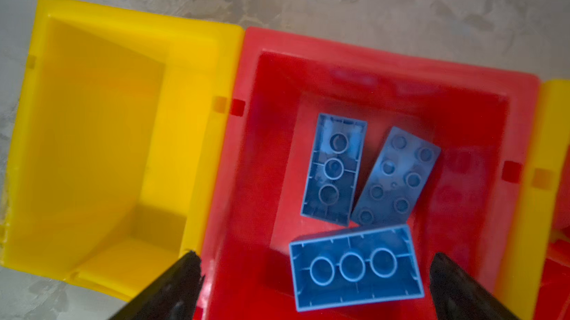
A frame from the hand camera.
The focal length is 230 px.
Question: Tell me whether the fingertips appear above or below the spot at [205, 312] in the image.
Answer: Above.

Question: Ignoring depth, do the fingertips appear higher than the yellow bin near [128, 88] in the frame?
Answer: No.

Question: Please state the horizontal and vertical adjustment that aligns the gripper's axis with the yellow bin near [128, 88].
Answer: 13.4 centimeters to the left and 4.2 centimeters up.

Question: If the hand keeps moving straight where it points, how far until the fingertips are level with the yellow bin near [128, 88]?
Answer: 10.9 centimeters.

